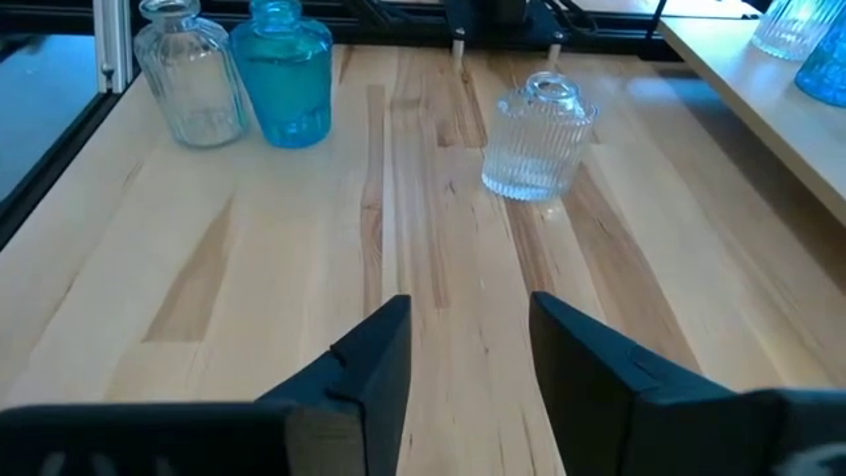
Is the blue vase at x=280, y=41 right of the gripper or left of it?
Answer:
Left.
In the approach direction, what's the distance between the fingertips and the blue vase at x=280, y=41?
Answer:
21.7 centimeters.
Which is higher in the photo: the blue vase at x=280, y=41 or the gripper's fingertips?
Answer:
The blue vase at x=280, y=41.
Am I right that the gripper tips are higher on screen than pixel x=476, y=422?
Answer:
Yes.
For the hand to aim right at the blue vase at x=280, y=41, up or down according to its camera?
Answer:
Up.
